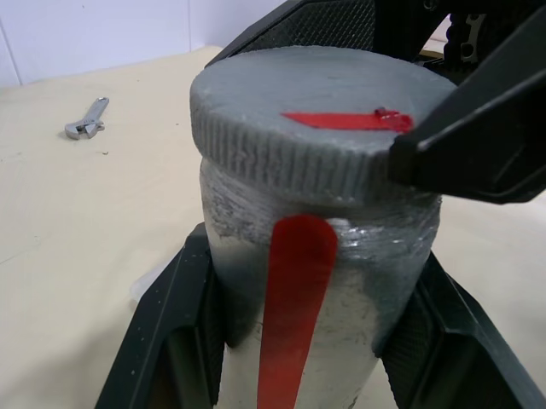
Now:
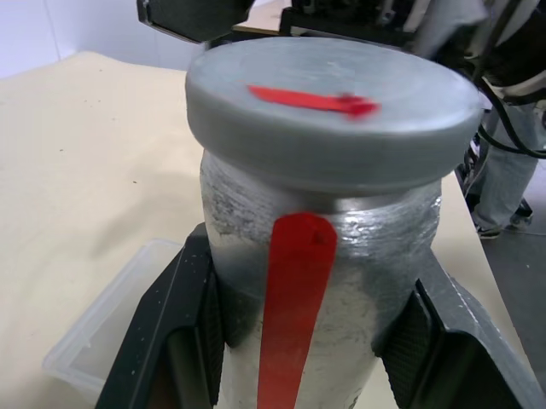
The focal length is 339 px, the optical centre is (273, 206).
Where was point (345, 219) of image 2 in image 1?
moved
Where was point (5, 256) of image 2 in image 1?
[131, 208]
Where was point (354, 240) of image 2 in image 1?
moved
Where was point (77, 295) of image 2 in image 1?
hidden
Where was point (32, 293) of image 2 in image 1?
[149, 245]
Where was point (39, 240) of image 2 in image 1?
[159, 200]
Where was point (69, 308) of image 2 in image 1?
hidden
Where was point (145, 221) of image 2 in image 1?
hidden
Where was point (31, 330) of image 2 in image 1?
[145, 277]
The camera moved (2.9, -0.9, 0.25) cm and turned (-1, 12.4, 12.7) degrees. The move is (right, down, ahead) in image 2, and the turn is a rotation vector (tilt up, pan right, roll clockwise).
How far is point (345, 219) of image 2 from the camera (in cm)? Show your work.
Same point in image 1: it moved, so can't triangulate
Depth ≈ 5.3 cm
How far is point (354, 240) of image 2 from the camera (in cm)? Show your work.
Same point in image 1: it moved, so can't triangulate
Depth ≈ 5.4 cm
